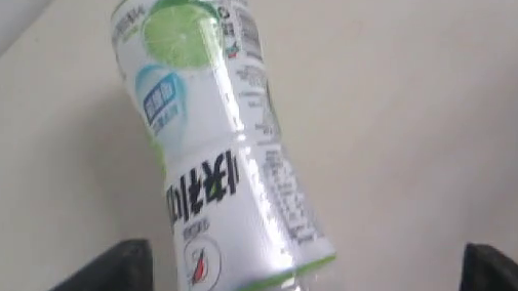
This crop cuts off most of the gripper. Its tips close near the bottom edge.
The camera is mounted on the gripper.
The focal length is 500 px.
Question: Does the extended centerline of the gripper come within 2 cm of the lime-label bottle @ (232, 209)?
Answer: No.

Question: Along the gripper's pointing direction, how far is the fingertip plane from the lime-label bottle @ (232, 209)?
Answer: Around 7.5 cm.

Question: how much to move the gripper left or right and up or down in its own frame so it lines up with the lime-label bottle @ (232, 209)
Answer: Left 3.1 cm, then down 2.1 cm.

